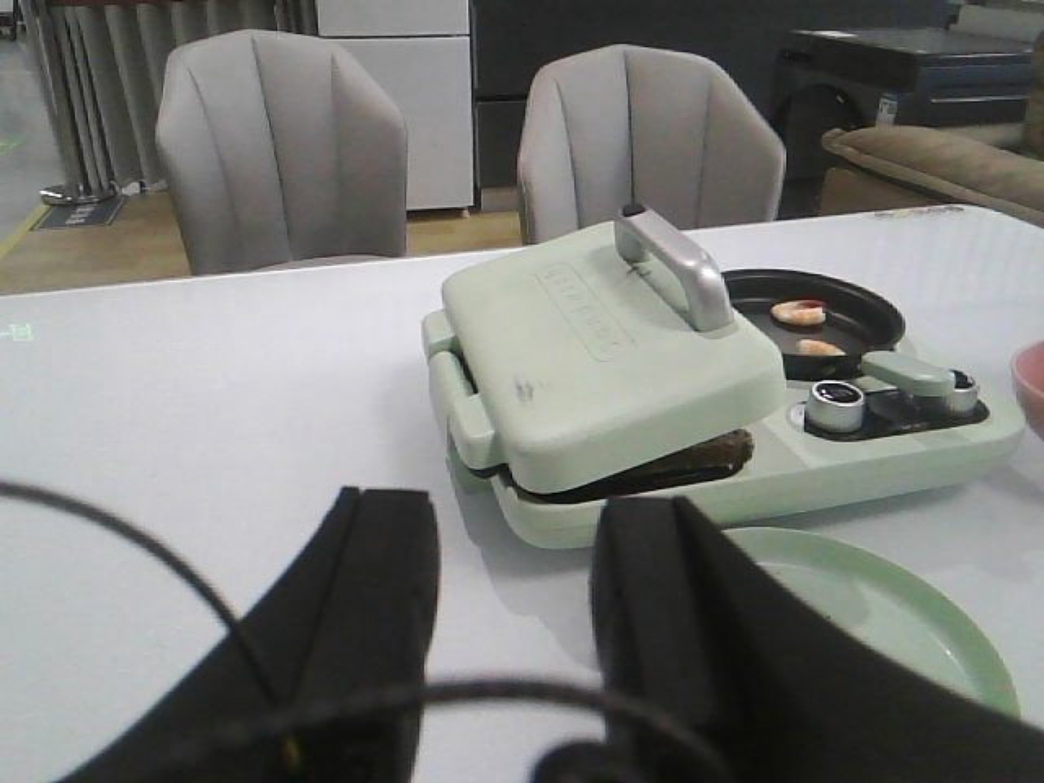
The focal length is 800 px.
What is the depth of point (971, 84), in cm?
196.7
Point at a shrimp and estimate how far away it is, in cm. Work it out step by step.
Position in the image: (803, 310)
Endpoints: (772, 313), (824, 313)
Apparent size = 824 - 772 = 52 px
Real size ≈ 4.0 cm
Distance = focal length × real size / apparent size = 800 × 4.0 / 52 = 61.5 cm
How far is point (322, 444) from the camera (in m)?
0.60
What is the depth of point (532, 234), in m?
1.36
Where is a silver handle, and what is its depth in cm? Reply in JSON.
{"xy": [640, 229], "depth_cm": 52.7}
